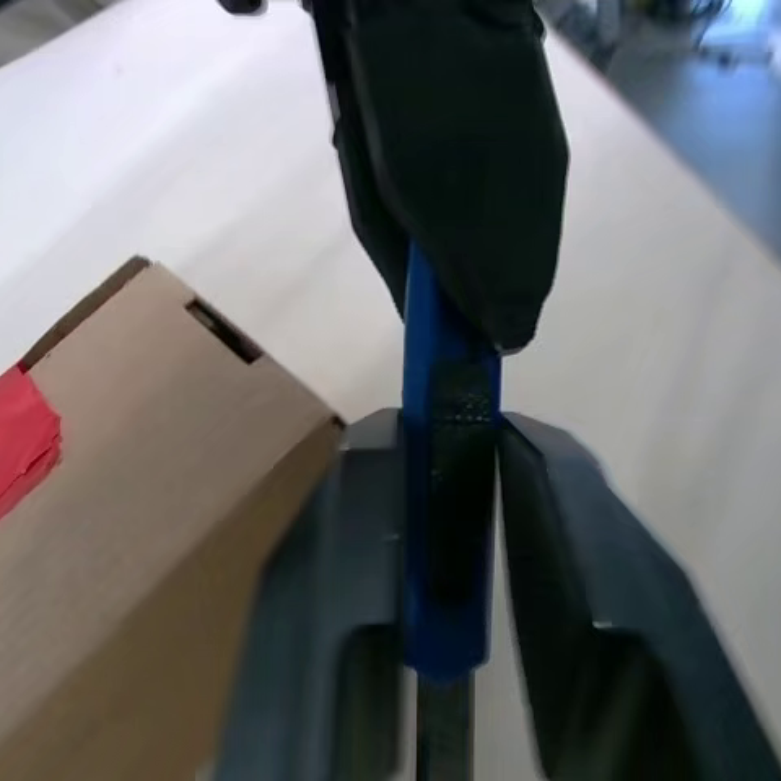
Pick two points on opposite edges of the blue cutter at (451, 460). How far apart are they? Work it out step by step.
Real size ≈ 5.5 cm
Endpoints: (451, 308), (451, 679)
Size in pixels = 679 - 308 = 371 px
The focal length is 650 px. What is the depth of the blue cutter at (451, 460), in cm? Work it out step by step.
Depth = focal length × real size / size in pixels = 650 × 5.5 / 371 = 9.6 cm
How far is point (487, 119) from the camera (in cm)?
9.6
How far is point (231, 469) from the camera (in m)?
0.103
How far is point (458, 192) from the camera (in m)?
0.094
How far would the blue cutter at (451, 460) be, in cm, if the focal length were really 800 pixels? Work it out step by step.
Depth = focal length × real size / size in pixels = 800 × 5.5 / 371 = 11.9 cm
